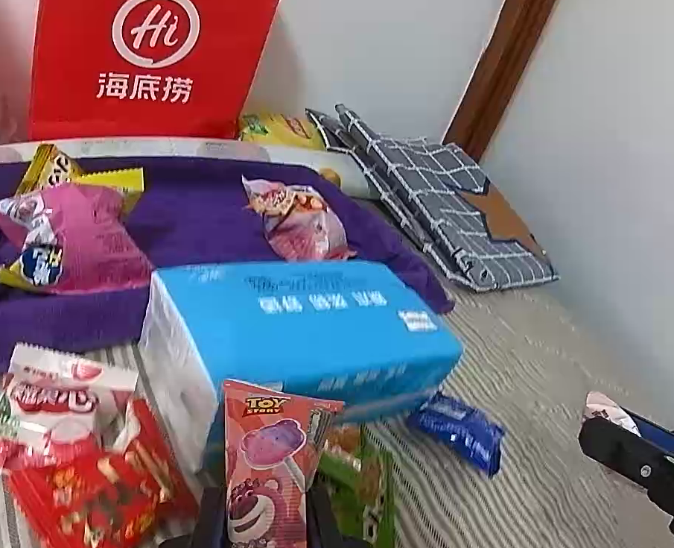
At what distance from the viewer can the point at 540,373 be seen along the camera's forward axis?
0.390m

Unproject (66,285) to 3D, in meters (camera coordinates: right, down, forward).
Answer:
(-0.144, 0.000, 0.217)

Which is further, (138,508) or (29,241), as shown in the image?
(29,241)

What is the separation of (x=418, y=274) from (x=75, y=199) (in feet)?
0.818

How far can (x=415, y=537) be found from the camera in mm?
198

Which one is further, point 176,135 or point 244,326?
point 176,135

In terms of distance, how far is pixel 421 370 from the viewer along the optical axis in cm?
23.9

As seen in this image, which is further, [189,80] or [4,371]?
[189,80]

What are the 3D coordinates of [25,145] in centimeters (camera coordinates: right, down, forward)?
(-26.0, -13.1, 32.5)

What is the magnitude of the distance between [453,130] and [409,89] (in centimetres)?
13.3

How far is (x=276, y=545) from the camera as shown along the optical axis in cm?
8.8

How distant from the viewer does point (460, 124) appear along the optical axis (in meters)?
0.796

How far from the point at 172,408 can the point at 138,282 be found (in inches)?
3.28

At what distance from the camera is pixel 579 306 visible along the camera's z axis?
0.660 m

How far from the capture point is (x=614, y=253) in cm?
61.1

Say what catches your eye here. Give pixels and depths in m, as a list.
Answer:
- red packet [94, 501]: 0.129 m
- small blue packet [459, 434]: 0.247 m
- long pink Lotso candy packet [265, 464]: 0.105 m
- pink-white packet [64, 411]: 0.161 m
- purple towel [198, 203]: 0.399 m
- magenta packet [79, 232]: 0.217 m

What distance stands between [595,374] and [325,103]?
513 mm

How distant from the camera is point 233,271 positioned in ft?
0.733
